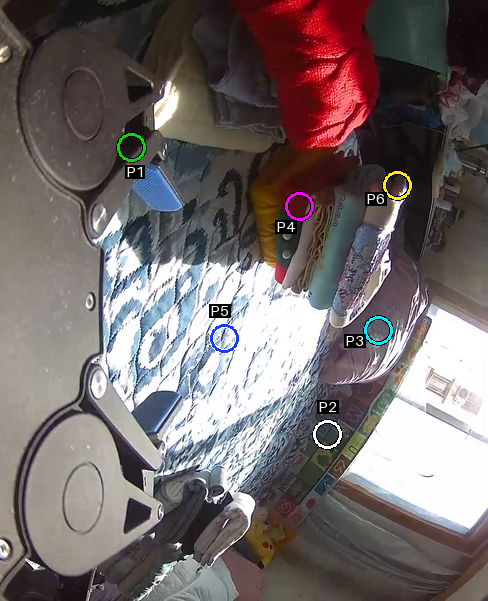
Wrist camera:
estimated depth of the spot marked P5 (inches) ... 18.9
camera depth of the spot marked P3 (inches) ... 44.1
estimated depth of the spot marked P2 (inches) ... 64.9
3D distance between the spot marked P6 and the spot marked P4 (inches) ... 5.0
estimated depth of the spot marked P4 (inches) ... 13.3
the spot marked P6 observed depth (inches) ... 10.6
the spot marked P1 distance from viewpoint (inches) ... 2.8
